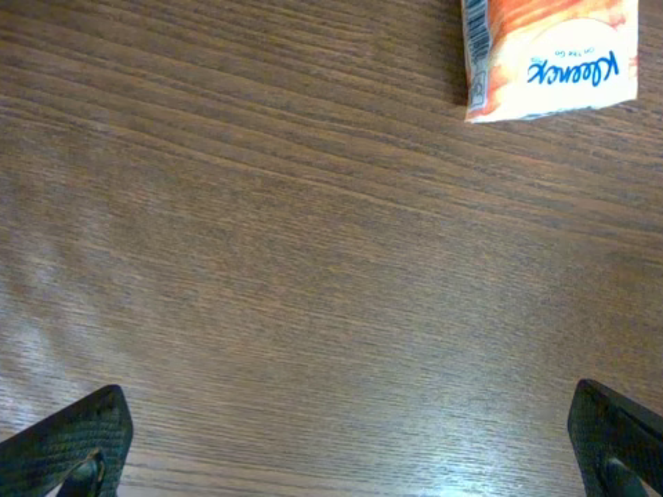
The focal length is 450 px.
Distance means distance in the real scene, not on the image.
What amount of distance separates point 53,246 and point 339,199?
12.2cm

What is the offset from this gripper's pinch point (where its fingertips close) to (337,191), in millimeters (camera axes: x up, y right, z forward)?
(57, -1, 89)

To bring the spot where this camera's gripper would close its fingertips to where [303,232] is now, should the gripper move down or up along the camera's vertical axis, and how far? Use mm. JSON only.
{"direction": "up", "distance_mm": 41}

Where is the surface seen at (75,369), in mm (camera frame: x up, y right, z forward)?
(-54, -115, 206)

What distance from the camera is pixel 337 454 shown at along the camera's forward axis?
21.3cm

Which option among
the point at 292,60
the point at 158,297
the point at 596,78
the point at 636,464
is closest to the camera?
the point at 636,464

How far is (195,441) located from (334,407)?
6.8 cm

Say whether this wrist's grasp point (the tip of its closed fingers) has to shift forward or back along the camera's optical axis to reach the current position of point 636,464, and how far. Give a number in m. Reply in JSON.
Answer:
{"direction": "back", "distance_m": 0.023}

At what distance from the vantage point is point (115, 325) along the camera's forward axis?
20.0 cm

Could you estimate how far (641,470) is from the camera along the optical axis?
0.231 ft

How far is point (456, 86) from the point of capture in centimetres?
17.3

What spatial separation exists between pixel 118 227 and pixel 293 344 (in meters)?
0.089

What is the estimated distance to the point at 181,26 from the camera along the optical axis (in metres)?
0.171

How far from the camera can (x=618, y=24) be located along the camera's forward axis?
135 mm

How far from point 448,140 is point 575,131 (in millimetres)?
52

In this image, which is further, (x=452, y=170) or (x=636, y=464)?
(x=452, y=170)

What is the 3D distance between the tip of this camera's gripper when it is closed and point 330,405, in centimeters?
11.8

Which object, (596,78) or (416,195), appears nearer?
(596,78)

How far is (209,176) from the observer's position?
184 mm

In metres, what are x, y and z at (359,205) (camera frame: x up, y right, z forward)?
(0.018, 0.012, 0.185)

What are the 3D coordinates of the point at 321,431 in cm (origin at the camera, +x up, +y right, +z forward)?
(-8.6, -0.5, 21.0)

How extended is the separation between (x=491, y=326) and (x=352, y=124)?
0.347 feet

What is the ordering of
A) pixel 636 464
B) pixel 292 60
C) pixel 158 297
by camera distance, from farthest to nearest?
pixel 158 297, pixel 292 60, pixel 636 464

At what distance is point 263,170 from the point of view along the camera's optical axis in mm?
183

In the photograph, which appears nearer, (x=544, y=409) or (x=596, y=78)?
(x=596, y=78)

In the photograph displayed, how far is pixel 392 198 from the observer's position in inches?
7.22
